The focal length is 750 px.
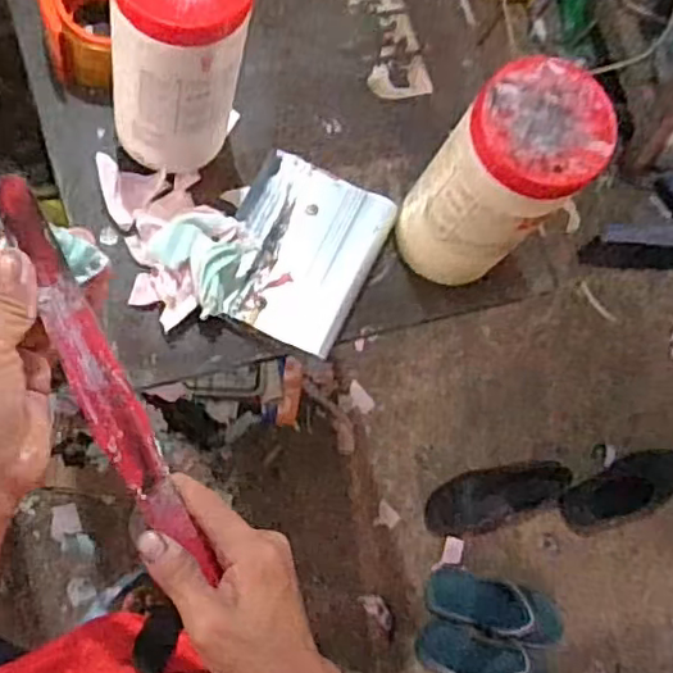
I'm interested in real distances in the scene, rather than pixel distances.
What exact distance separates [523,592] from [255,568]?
4.201 ft

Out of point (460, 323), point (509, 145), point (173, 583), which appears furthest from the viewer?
point (460, 323)

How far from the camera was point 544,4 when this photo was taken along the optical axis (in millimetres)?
1910

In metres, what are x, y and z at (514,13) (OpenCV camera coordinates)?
(0.383, -0.709, 1.935)

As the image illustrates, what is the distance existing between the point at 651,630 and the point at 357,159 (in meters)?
1.306

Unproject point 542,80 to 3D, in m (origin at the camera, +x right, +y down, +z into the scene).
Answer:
(0.132, -0.164, 0.564)

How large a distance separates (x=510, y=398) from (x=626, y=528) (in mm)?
366

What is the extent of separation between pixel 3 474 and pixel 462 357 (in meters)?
1.417

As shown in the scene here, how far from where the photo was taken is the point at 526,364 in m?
1.699

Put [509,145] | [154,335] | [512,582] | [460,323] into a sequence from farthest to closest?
1. [460,323]
2. [512,582]
3. [154,335]
4. [509,145]

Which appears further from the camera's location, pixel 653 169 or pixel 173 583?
pixel 653 169

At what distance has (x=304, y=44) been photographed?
738mm

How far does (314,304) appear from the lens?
0.629m

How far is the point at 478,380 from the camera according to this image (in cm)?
167.1

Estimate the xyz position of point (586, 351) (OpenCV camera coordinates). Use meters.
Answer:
(0.527, 0.050, 1.737)

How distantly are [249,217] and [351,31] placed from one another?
21.6 cm

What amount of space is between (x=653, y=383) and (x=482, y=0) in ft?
3.122

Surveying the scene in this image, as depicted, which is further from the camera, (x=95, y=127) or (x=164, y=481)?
(x=95, y=127)

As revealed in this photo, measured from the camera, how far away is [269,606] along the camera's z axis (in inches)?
14.64

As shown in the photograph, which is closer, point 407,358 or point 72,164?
point 72,164

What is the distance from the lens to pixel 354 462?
1.520 meters

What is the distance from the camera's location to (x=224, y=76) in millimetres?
573

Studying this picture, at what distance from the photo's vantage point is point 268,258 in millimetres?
632
